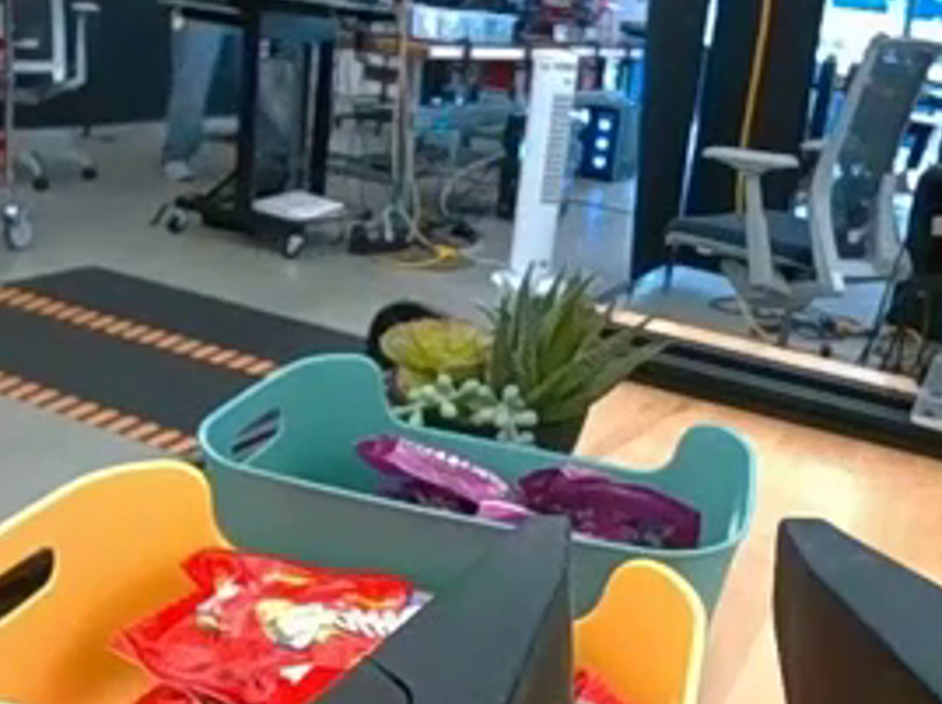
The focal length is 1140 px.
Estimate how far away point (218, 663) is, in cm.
32.6
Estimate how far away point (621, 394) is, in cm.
74.7
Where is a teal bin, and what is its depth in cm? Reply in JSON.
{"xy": [327, 537], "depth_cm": 38.5}
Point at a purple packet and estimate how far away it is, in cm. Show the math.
Position in the image: (625, 513)
Endpoints: (519, 483), (697, 534)
Size in pixels = sqrt((697 - 519)**2 + (534 - 483)**2) = 185 px
Real size ~ 7.4 cm
Depth = focal length * real size / size in pixels = 1140 * 7.4 / 185 = 45.6 cm
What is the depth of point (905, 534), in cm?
59.1
